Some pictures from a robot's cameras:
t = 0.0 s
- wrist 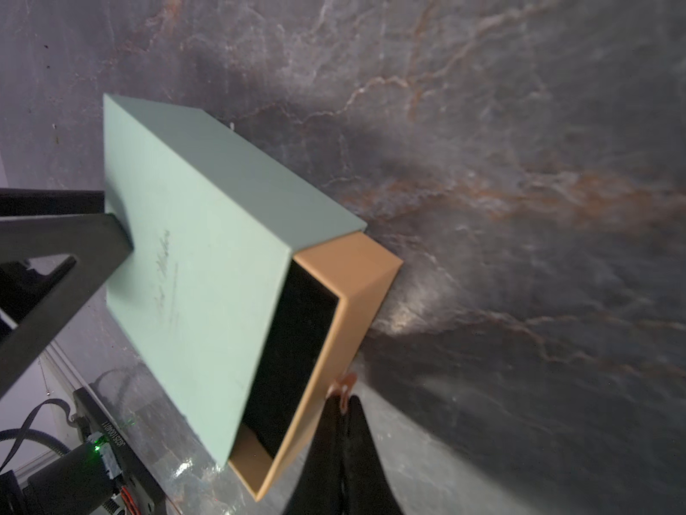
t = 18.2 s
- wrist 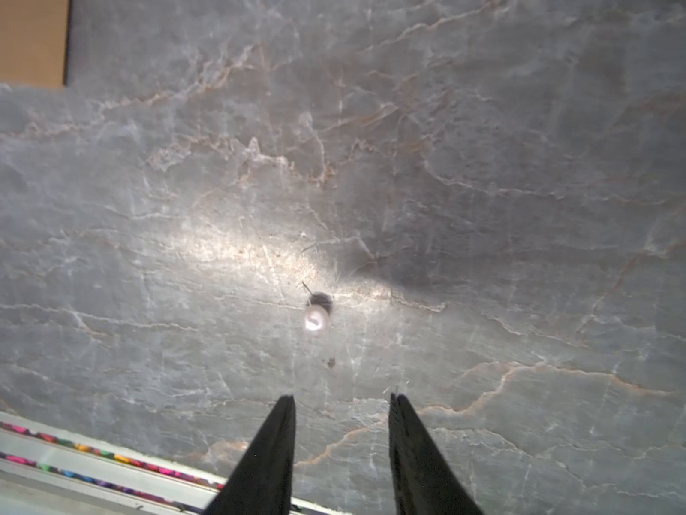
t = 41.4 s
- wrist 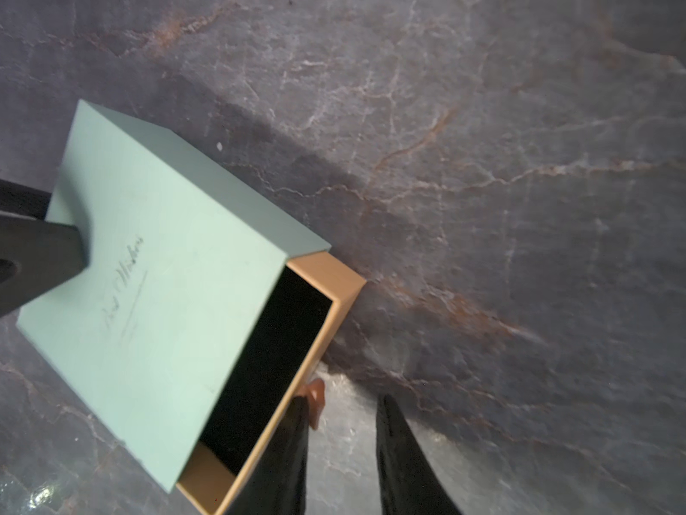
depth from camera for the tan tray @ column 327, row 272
The depth of the tan tray @ column 327, row 272 is 8.9 cm.
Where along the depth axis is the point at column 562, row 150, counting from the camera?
The distance between the lens and the point at column 562, row 150 is 8.4 cm.
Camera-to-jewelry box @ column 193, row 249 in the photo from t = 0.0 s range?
The camera is separated from the jewelry box @ column 193, row 249 in the photo from t = 0.0 s by 8.4 cm.
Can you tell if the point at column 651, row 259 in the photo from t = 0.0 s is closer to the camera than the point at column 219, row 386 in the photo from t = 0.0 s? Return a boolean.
True
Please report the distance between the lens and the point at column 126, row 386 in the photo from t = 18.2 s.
From where the picture was taken, the point at column 126, row 386 in the photo from t = 18.2 s is about 17.3 cm away.
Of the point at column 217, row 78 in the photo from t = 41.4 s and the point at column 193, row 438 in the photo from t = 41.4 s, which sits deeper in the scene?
Looking at the point at column 217, row 78 in the photo from t = 41.4 s and the point at column 193, row 438 in the photo from t = 41.4 s, the one further back is the point at column 217, row 78 in the photo from t = 41.4 s.
